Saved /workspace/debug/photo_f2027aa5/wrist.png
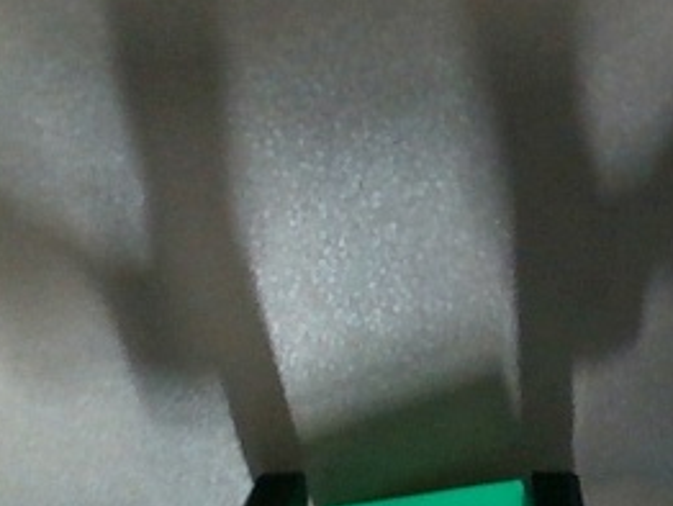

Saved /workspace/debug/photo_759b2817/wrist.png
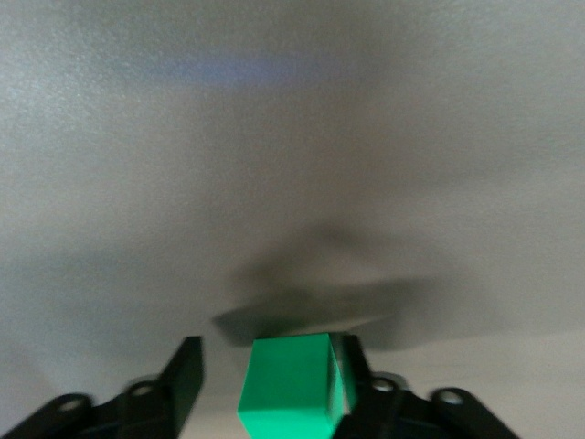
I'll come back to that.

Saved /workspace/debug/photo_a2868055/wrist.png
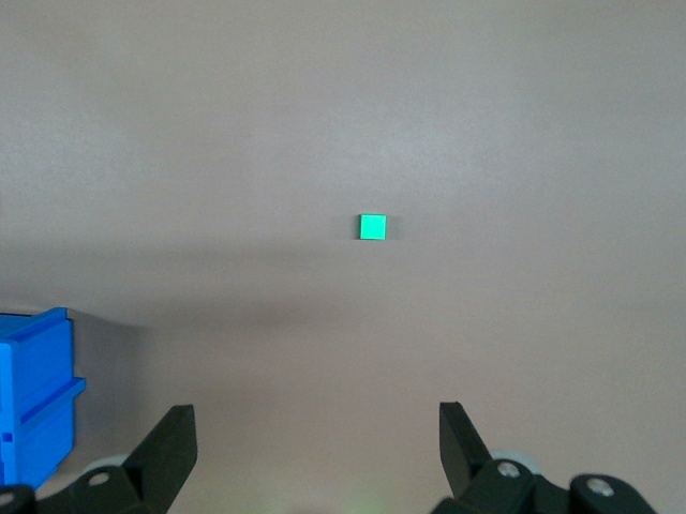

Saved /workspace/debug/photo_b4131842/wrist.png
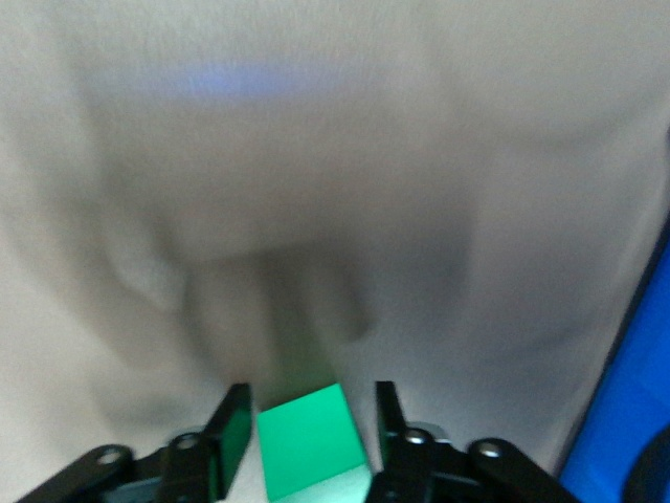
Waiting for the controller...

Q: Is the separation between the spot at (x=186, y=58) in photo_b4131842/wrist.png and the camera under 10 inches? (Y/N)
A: Y
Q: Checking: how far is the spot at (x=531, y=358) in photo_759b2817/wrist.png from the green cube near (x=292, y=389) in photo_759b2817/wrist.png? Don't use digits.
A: four inches
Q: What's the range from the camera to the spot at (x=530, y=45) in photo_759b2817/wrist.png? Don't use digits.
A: four inches
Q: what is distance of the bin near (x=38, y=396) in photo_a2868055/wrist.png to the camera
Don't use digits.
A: twenty-three inches
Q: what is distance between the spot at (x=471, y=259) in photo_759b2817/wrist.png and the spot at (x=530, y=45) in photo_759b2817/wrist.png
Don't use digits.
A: three inches
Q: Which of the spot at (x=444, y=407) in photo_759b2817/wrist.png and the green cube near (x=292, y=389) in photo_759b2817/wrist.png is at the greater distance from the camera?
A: the green cube near (x=292, y=389) in photo_759b2817/wrist.png
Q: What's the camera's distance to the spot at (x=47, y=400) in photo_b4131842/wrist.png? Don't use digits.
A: six inches
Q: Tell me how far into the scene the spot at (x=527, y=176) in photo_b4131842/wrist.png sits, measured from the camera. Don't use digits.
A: six inches
